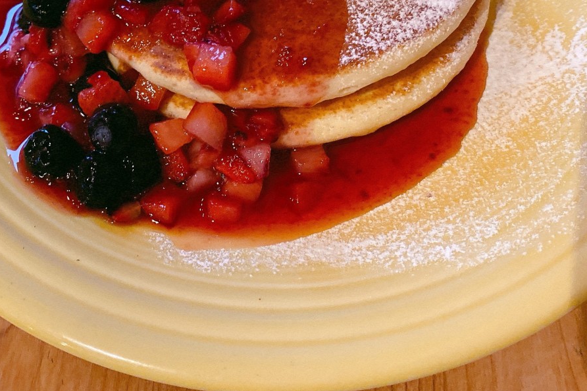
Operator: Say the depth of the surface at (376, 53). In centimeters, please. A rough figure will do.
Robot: About 28 cm
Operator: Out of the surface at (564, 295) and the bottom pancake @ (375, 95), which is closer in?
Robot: The surface at (564, 295)
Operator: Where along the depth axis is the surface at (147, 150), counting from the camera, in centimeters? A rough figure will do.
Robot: About 28 cm
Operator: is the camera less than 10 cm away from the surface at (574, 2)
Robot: No
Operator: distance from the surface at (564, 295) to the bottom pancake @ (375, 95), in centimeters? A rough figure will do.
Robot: About 8 cm
